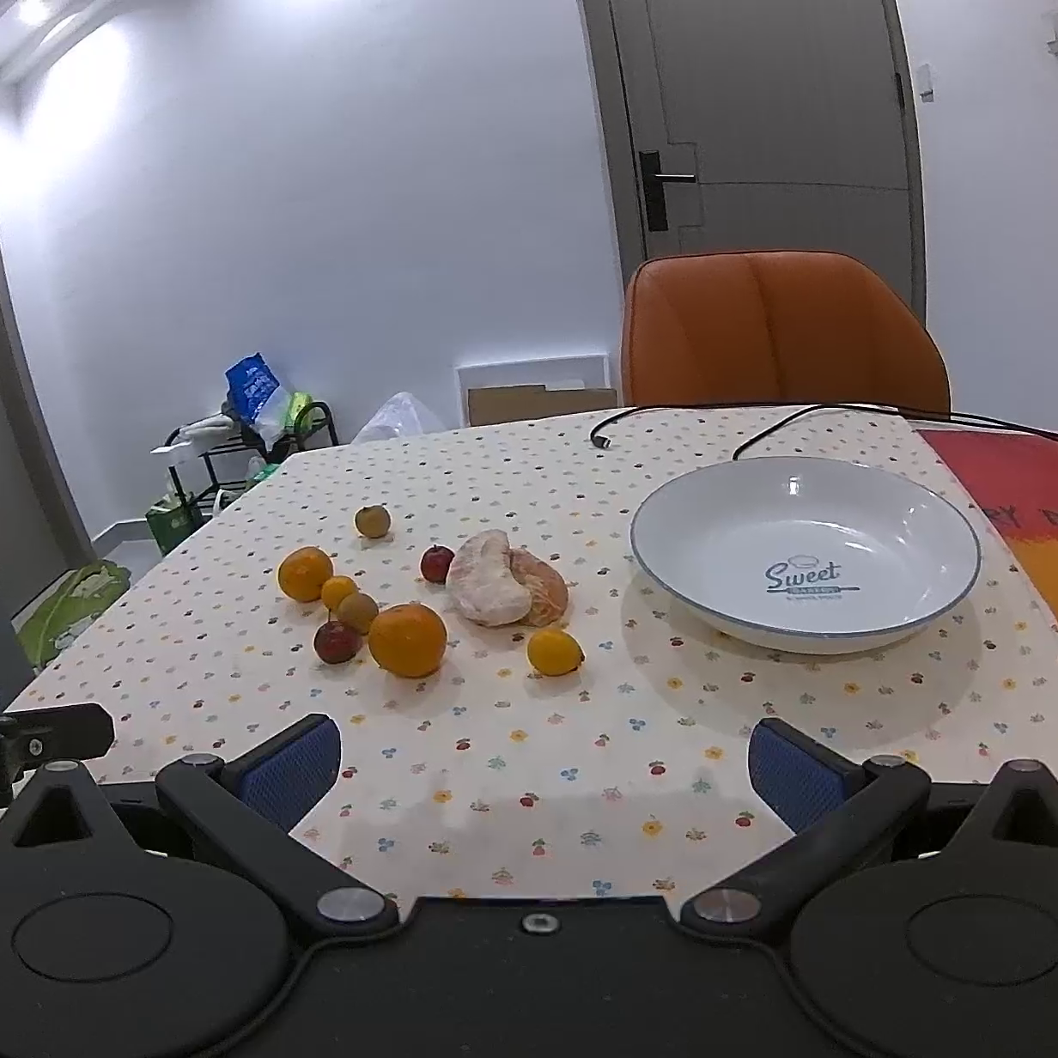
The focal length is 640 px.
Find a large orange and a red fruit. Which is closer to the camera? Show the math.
Large orange: pixel (404, 634), depth ~ 33.1 cm
Red fruit: pixel (438, 560), depth ~ 42.4 cm
Comparison: 33.1 < 42.4
Closer to the camera: large orange
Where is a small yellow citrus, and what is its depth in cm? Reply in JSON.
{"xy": [553, 649], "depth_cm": 32.1}
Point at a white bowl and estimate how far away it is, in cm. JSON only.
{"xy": [815, 556], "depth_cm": 38.0}
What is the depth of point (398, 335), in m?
1.882
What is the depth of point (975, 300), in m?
1.199
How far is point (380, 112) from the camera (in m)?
1.517
